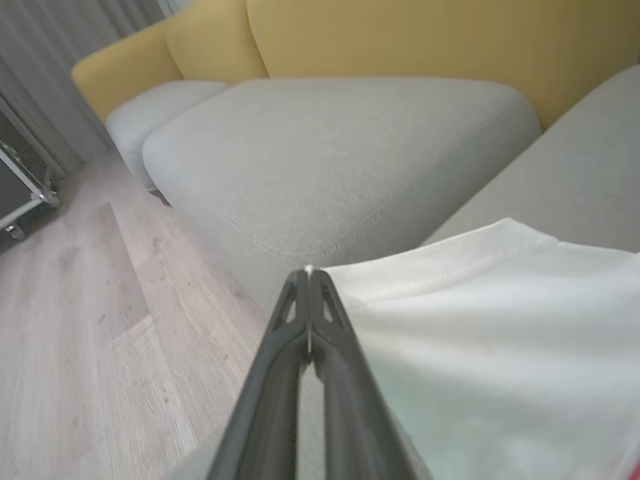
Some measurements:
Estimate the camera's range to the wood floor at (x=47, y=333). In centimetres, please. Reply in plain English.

Depth: 104 centimetres.

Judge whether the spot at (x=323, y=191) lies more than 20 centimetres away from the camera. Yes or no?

yes

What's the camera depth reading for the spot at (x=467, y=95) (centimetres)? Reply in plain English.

The spot at (x=467, y=95) sits about 58 centimetres away.

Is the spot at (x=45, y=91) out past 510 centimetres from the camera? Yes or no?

no

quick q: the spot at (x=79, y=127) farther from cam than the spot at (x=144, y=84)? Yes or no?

yes

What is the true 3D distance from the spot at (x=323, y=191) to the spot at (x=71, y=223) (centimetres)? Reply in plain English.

About 186 centimetres apart.

